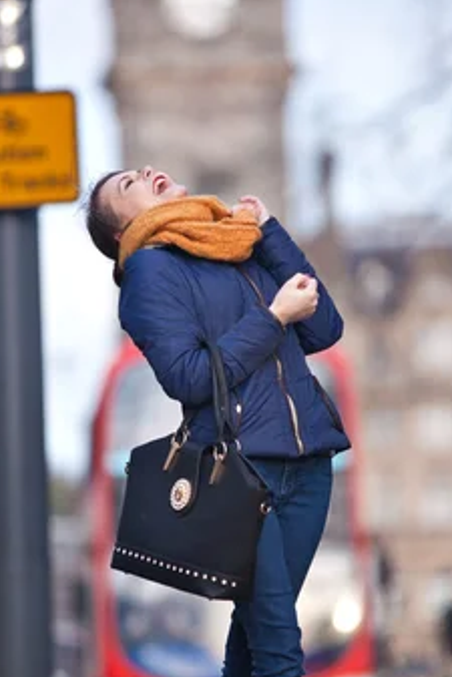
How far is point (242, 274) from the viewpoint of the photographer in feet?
24.4

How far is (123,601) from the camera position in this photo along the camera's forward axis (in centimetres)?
2428

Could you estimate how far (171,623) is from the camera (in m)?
24.1

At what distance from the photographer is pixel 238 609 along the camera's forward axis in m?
7.27

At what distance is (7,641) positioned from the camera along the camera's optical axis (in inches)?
464

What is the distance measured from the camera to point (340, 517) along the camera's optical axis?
79.1 feet

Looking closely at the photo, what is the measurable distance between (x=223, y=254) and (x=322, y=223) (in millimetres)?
19185

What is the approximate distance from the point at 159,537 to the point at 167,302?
0.54 m

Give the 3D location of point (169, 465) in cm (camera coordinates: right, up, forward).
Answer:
(-13, -29, 715)

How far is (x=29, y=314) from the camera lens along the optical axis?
1190 cm

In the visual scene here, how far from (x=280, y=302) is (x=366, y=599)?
17058mm

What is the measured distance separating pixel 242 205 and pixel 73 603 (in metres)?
18.8

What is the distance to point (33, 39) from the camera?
12019mm

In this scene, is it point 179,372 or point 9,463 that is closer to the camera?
point 179,372

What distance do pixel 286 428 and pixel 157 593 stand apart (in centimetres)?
1693

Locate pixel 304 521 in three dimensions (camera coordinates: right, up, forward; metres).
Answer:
(0.18, -0.43, 7.31)

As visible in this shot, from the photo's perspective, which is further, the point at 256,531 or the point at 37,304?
the point at 37,304

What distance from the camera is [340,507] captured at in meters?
24.1

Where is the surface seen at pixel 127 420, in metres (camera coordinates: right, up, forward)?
(-0.74, -0.62, 23.34)

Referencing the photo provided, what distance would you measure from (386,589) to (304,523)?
16.9 m

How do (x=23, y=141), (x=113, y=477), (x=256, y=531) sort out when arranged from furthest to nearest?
(x=113, y=477)
(x=23, y=141)
(x=256, y=531)

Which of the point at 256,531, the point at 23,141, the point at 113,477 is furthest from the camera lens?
the point at 113,477

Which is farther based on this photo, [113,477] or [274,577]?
[113,477]
